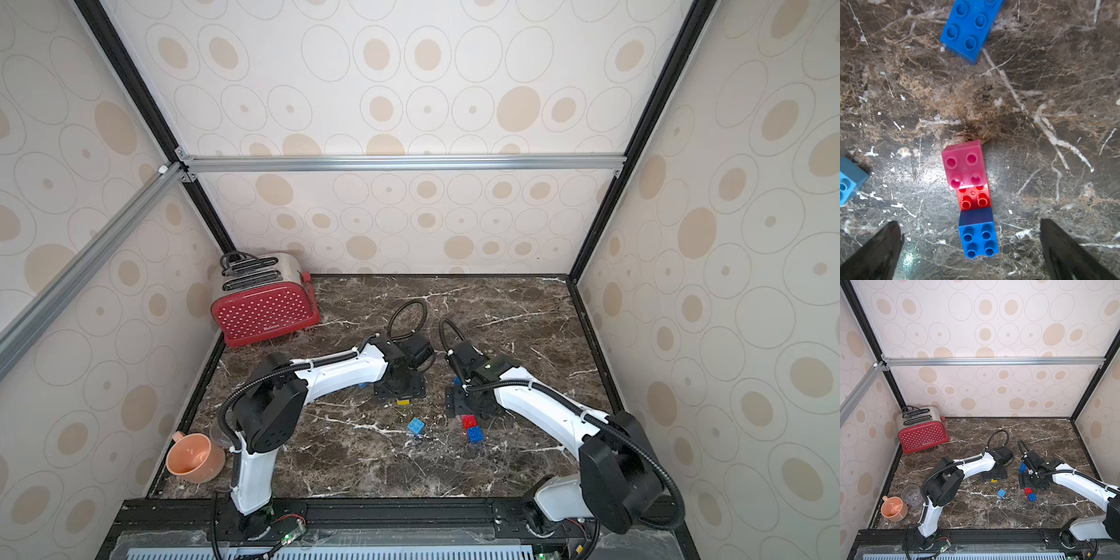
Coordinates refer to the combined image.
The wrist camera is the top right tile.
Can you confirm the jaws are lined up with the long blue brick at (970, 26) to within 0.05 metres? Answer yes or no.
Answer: No
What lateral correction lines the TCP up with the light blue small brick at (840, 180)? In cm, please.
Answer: Roughly 12.9 centimetres left for the light blue small brick at (840, 180).
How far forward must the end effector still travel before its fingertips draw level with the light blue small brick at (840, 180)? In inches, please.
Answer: Roughly 2.3 inches ahead of the tips.
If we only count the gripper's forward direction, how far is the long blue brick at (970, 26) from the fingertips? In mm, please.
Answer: Approximately 82 millimetres.
